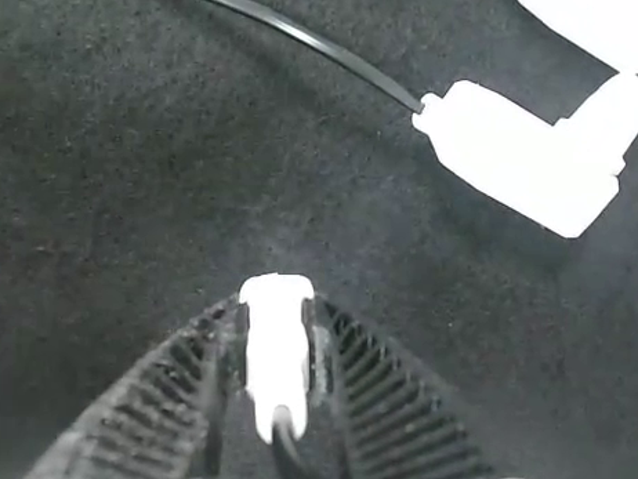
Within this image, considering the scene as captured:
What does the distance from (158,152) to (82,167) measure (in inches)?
0.89

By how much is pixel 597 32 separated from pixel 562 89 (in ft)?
0.06

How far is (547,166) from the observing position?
176 mm

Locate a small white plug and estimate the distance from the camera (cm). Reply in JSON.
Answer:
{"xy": [278, 372], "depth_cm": 11.9}

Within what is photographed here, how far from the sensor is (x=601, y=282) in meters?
0.20

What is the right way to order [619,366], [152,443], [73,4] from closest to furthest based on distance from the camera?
[152,443], [73,4], [619,366]

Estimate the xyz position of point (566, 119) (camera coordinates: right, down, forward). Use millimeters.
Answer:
(72, -35, 183)

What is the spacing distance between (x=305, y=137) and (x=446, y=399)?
10.9 cm

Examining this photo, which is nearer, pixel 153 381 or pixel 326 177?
pixel 153 381

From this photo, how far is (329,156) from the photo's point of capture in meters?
0.19

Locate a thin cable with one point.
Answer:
(229,2)

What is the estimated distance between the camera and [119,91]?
18.4 cm

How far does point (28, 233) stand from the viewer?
0.609 feet

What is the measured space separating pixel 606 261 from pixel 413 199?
0.213 feet

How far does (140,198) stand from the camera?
0.19 meters

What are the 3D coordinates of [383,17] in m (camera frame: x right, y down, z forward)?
(0.019, -0.067, 0.187)

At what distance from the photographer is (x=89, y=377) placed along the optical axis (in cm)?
19.1

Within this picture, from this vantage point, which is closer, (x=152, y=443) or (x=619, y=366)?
(x=152, y=443)

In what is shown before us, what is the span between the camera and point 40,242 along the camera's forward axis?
186mm
